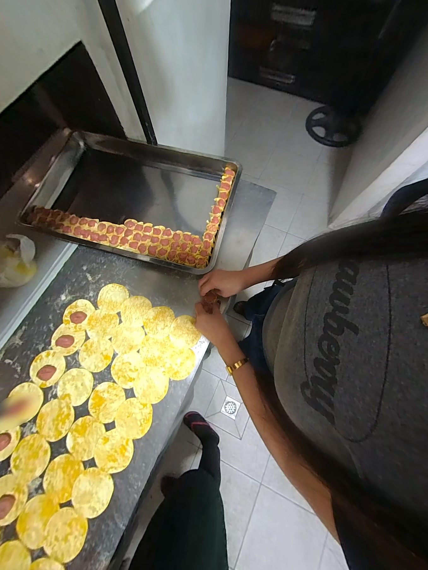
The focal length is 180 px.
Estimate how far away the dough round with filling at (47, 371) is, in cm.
46.2
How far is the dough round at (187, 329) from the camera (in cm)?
48.9
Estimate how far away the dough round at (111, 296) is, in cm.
52.3
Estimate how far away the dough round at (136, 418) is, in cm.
43.7
